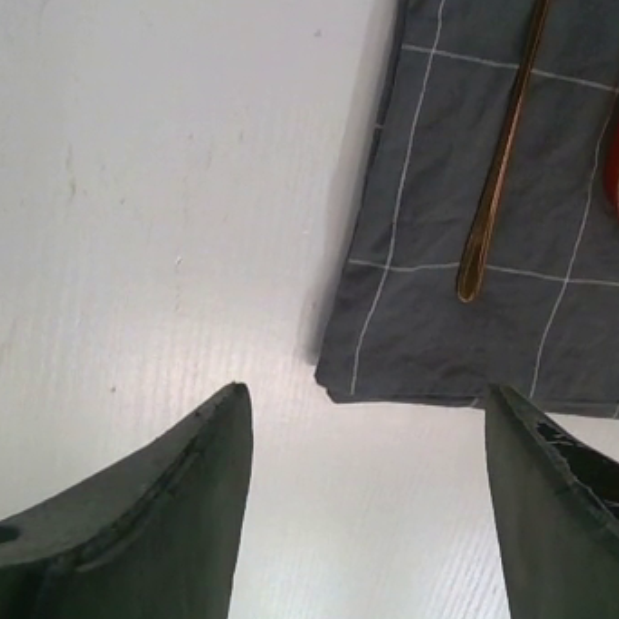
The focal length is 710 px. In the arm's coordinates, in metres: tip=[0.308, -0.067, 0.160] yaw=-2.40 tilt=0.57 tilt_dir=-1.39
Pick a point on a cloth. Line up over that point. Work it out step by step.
Cloth: at (601, 321)
Going straight down, the gripper lands at: (249, 221)
Error right in the image ~ 0.167 m
Error up in the image ~ -0.063 m
Image right, in the arm's axes = (cos(yaw), sin(yaw)) = (cos(-2.40), sin(-2.40)) = (-0.737, -0.675)
Image up, in the arm's axes = (-sin(yaw), cos(yaw)) = (0.675, -0.737)
Move = error right * image right + error up * image up = 0.167 * (-0.737, -0.675) + (-0.063) * (0.675, -0.737) = (-0.166, -0.066) m
Target = tip + move = (0.308, -0.067) + (-0.166, -0.066) = (0.142, -0.133) m
Distance to move = sqrt((-0.166)**2 + (-0.066)**2) = 0.179 m
Lined up before the move (within 0.02 m)? 0.179 >= 0.02, so no
